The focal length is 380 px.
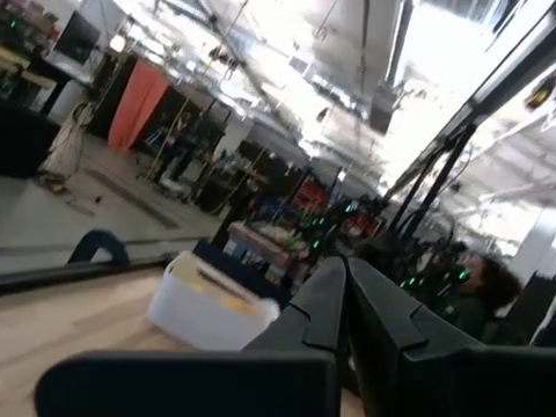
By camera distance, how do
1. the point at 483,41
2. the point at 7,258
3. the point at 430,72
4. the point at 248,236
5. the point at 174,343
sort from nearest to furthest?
the point at 174,343
the point at 248,236
the point at 7,258
the point at 483,41
the point at 430,72

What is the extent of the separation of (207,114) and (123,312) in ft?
16.943

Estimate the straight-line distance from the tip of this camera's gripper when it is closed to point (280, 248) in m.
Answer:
1.819

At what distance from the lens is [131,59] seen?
5182 millimetres

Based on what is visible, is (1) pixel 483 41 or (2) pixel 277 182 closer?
(1) pixel 483 41

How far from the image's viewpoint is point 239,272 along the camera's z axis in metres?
1.775

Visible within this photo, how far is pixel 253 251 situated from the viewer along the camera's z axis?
1.856m

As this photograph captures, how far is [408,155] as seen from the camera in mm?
5227

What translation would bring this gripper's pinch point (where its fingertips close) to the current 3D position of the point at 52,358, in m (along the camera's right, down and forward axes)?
(-0.251, 0.135, 0.297)

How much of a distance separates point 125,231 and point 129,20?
3.181 m

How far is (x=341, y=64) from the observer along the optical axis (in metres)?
5.012

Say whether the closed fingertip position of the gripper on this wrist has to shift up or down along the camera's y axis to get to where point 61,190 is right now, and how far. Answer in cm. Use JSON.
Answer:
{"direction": "up", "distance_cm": 18.5}

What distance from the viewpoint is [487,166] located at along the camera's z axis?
15.351 ft

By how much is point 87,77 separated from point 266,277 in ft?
10.495

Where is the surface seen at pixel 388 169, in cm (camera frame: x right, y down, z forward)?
(159.8, -55.9, 528.5)

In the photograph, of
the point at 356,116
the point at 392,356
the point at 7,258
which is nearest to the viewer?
the point at 392,356

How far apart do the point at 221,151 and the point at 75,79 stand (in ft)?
6.843

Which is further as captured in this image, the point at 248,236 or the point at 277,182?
the point at 277,182

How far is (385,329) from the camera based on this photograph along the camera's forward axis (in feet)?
0.214

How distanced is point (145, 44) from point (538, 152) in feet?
16.896

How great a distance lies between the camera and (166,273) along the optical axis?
0.558 metres

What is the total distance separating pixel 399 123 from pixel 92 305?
5.143 meters

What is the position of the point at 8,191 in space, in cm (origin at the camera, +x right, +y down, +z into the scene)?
(-203.0, -12.7, 303.0)

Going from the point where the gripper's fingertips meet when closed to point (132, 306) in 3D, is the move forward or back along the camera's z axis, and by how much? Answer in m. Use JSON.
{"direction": "forward", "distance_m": 0.481}

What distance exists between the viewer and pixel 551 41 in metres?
1.655

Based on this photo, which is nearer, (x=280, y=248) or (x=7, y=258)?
(x=280, y=248)

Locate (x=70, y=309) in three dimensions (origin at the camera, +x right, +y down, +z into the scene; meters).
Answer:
(-0.263, 0.129, 0.500)
